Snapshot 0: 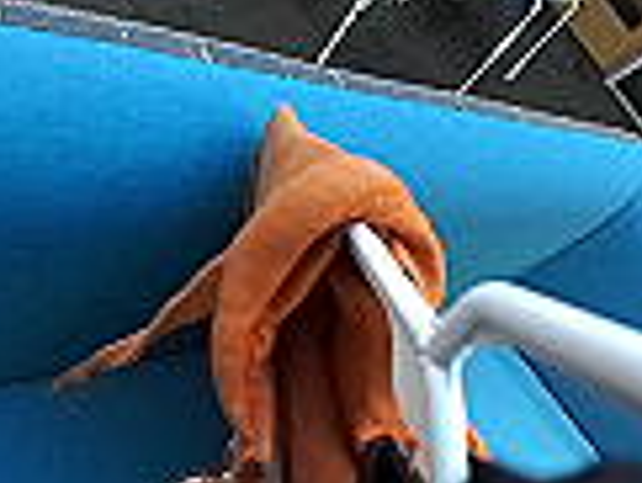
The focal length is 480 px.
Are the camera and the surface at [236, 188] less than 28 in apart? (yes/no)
Yes
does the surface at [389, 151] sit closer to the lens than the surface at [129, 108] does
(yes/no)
No
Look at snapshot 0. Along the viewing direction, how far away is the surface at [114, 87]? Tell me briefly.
10.1 in or so.
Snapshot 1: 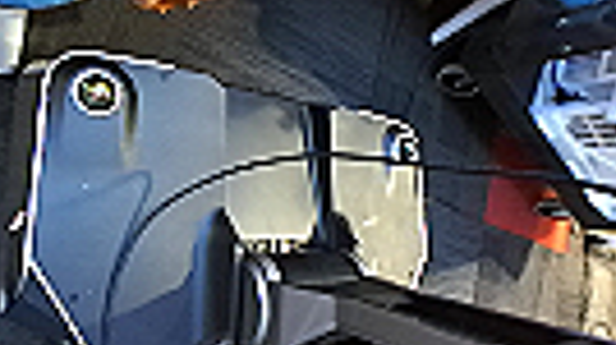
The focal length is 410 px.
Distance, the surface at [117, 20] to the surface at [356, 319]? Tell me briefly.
About 27.0 in apart.
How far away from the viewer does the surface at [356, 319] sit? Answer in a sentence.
The depth is 15.6 in.
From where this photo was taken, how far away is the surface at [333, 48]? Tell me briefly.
Depth: 42.2 in.
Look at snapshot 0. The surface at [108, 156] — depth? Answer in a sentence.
That's 10.5 in.
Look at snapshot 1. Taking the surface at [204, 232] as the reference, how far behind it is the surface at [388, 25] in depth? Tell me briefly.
About 26.2 in further away.
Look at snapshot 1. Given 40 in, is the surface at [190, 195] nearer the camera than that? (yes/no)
Yes
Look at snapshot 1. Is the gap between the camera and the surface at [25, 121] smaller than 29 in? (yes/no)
Yes
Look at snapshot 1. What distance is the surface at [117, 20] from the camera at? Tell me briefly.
Close to 29.7 in.
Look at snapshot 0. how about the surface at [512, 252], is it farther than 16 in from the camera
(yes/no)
Yes
